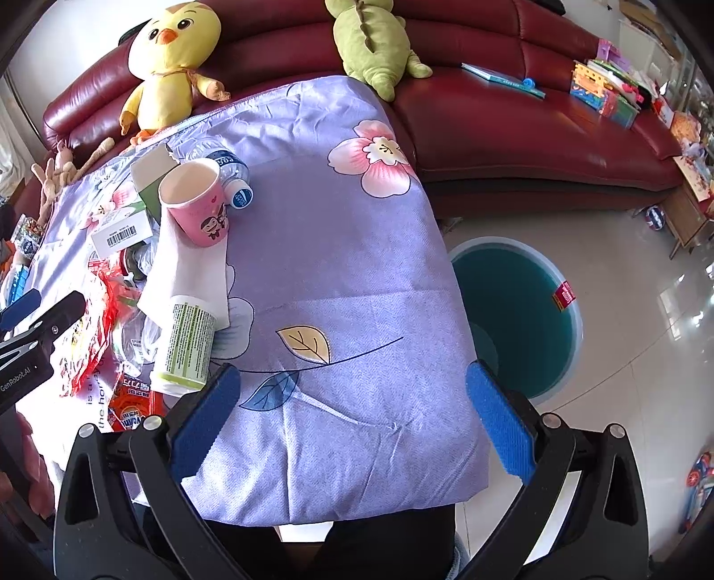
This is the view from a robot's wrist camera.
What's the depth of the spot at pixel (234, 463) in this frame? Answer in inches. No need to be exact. roughly 7 inches
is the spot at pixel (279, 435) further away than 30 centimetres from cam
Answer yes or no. no
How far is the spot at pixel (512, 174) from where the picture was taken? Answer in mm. roughly 582 millimetres
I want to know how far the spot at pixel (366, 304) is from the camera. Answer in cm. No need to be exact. roughly 24 centimetres
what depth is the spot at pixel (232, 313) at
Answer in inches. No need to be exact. roughly 10 inches
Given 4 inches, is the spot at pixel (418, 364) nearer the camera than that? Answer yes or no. no
